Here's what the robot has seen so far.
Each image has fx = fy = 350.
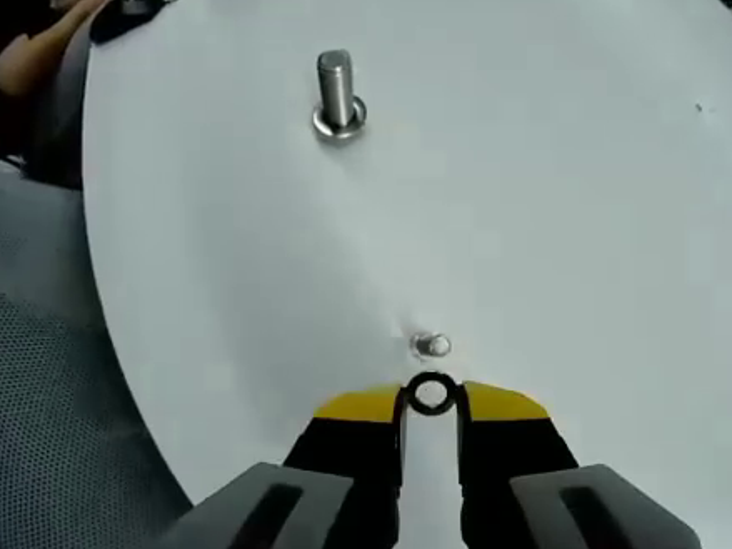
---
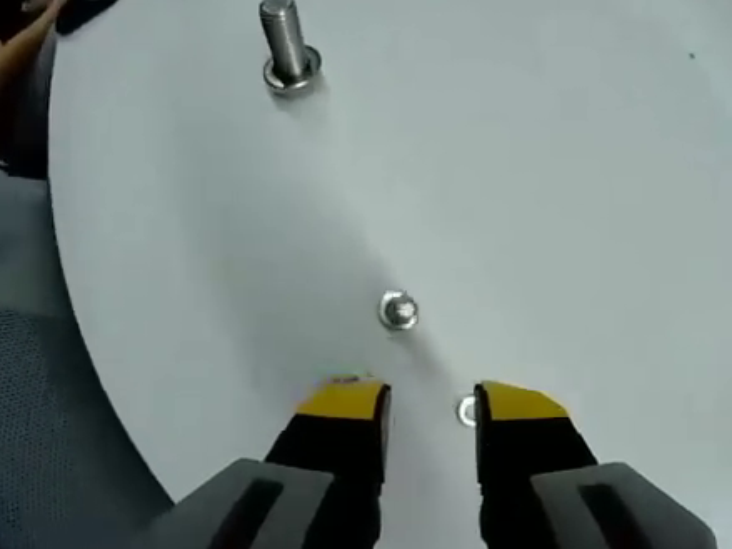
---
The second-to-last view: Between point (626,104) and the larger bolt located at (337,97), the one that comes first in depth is the larger bolt located at (337,97).
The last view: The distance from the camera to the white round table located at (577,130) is 18.5 cm.
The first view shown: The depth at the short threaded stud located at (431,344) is 19.7 cm.
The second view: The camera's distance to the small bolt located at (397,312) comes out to 17.8 cm.
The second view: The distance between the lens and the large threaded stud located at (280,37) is 14.8 cm.
